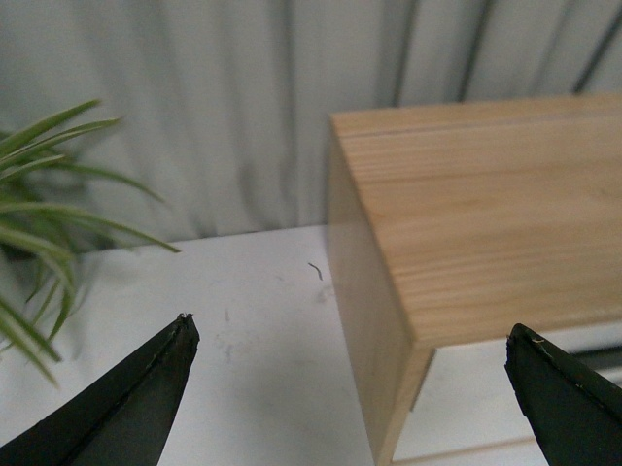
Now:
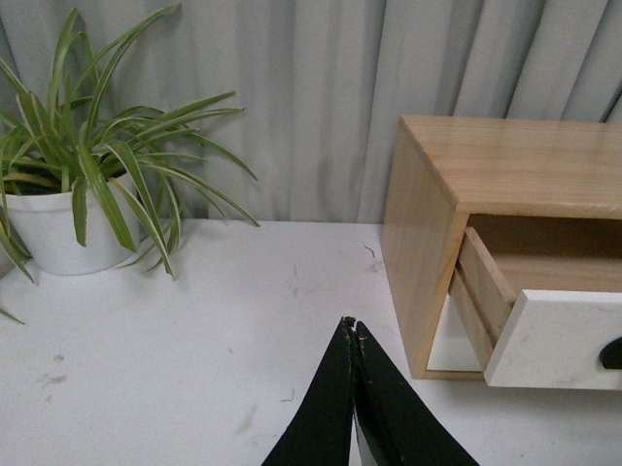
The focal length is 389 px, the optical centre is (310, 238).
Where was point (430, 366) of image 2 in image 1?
[395, 458]
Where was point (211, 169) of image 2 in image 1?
[99, 195]
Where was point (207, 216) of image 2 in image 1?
[113, 244]
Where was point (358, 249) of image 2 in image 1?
[301, 268]
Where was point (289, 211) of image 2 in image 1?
[213, 224]
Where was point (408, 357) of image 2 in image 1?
[369, 440]
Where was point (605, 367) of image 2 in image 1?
out of view
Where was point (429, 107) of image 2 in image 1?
[367, 92]
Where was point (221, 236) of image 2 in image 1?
[132, 274]
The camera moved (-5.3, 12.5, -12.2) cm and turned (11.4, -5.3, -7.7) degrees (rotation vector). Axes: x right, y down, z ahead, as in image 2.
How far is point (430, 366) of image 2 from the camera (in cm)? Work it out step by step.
Same point in image 1: (395, 458)
Lens distortion: small
Corrected for the turn = (395, 458) rotated by (-11.4, 5.3, 7.7) degrees = (408, 597)
Shift in y = 597 - 366 = 231 px
Pixels from centre = 597 - 238 = 359 px
Depth = (focal length × move down - pixels from centre × move ahead) / shift = (389 × 12.5 - 359 × (-12.2)) / 231 = (4862.5 - (-4379.8)) / 231 = 9242.3 / 231 = 40.0 cm
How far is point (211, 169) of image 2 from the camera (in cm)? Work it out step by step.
Same point in image 1: (99, 195)
Lens distortion: small
Corrected for the turn = (99, 195) rotated by (-11.4, 5.3, 7.7) degrees = (147, 249)
Shift in y = 249 - 169 = 80 px
Pixels from centre = 249 - 238 = 11 px
Depth = (focal length × move down - pixels from centre × move ahead) / shift = (389 × 12.5 - 11 × (-12.2)) / 80 = (4862.5 - (-134.2)) / 80 = 4996.7 / 80 = 62.5 cm
